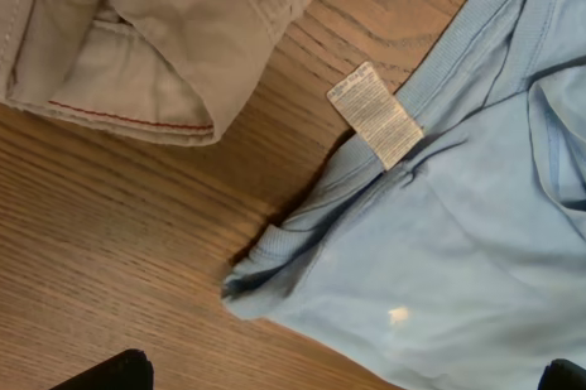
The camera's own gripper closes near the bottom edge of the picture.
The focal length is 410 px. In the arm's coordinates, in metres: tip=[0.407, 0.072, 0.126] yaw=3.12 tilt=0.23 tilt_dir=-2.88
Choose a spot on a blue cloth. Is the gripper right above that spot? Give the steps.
Blue cloth: pixel (542, 245)
Where the gripper would land: (292, 197)
Gap right in the image ~ 0.151 m
Gap up in the image ~ -0.037 m
Image right, in the arm's axes = (cos(yaw), sin(yaw)) = (cos(3.12), sin(3.12)) = (-1.000, 0.022)
Image up, in the arm's axes = (-sin(yaw), cos(yaw)) = (-0.022, -1.000)
Move = gap right * image right + gap up * image up = 0.151 * (-1.000, 0.022) + (-0.037) * (-0.022, -1.000) = (-0.150, 0.040) m
Goal = tip + move = (0.407, 0.072) + (-0.150, 0.040) = (0.257, 0.112) m
Distance to move = sqrt((-0.150)**2 + 0.040**2) = 0.155 m
Lined up (within 0.02 m)? 0.155 >= 0.02, so no
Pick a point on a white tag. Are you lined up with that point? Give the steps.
White tag: pixel (363, 100)
Where the gripper would land: (292, 197)
Gap right in the image ~ 0.036 m
Gap up in the image ~ 0.050 m
Image right, in the arm's axes = (cos(yaw), sin(yaw)) = (cos(3.12), sin(3.12)) = (-1.000, 0.022)
Image up, in the arm's axes = (-sin(yaw), cos(yaw)) = (-0.022, -1.000)
Move = gap right * image right + gap up * image up = 0.036 * (-1.000, 0.022) + 0.050 * (-0.022, -1.000) = (-0.037, -0.049) m
Goal = tip + move = (0.407, 0.072) + (-0.037, -0.049) = (0.370, 0.023) m
Distance to move = sqrt((-0.037)**2 + (-0.049)**2) = 0.061 m
Lined up (within 0.02 m)? 0.061 >= 0.02, so no
